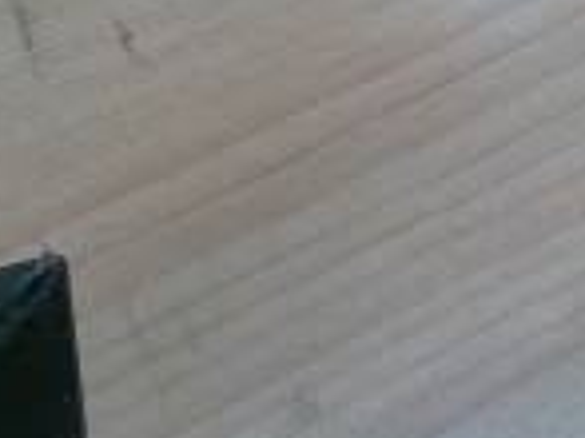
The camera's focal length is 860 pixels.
Quick one: how much further out is the spot at pixel (419, 37) than the spot at pixel (368, 380)? -> Depth-wise, the spot at pixel (419, 37) exceeds the spot at pixel (368, 380) by 1.7 in.
Is the spot at pixel (531, 376) less than 2.5 in from the camera? -> no
What's the camera's distance to the spot at pixel (208, 121)? -> The spot at pixel (208, 121) lies at roughly 7.2 in from the camera.
how about the spot at pixel (312, 65), is it farther than 20 in from the camera -> no
